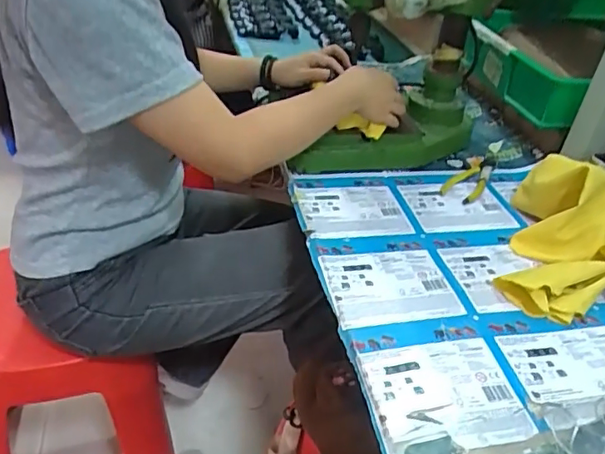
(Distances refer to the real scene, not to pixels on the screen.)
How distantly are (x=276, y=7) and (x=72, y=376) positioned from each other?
1.173 m

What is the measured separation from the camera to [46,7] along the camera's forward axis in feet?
1.551

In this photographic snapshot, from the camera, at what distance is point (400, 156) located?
81.1cm

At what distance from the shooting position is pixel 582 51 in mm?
1165

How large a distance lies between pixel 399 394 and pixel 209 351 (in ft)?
2.190

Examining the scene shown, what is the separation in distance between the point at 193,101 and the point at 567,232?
454 millimetres

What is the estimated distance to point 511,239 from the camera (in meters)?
0.682

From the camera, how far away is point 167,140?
58.3 cm

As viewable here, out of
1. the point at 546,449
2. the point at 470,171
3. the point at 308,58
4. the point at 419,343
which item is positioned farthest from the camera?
the point at 308,58

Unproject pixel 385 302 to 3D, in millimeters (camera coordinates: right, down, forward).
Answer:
(87, 79, 573)

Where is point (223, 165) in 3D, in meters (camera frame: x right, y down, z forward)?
(-0.088, -0.068, 0.611)

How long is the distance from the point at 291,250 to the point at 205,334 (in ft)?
0.580

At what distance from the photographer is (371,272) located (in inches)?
24.05

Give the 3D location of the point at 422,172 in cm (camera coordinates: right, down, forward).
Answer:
(18.2, -8.3, 82.3)

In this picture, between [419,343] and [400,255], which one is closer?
[419,343]

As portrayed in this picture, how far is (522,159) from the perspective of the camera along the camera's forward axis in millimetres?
879

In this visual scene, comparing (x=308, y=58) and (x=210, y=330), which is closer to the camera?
(x=210, y=330)

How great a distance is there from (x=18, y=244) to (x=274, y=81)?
48.1 cm

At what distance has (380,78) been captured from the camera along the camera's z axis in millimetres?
754

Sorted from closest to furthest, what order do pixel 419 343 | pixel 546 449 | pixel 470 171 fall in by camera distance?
pixel 546 449
pixel 419 343
pixel 470 171

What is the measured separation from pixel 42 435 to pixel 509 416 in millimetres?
1131

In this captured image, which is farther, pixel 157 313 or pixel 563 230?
pixel 157 313

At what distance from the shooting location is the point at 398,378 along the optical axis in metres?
0.487
